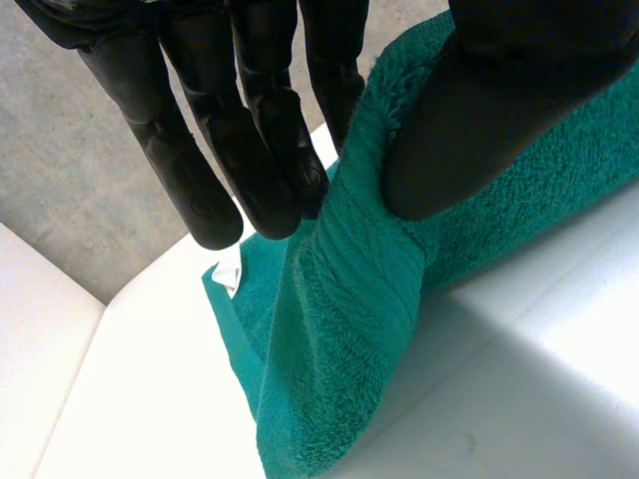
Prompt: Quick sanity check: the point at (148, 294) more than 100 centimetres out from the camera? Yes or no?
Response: no

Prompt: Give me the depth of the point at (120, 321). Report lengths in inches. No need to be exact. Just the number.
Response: 20

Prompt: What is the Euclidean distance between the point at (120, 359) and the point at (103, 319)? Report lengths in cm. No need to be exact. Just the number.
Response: 17

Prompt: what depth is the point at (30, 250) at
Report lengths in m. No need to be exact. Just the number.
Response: 0.56

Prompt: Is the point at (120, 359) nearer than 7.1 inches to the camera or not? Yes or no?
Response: no

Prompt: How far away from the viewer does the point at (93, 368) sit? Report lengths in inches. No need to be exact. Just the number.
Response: 18

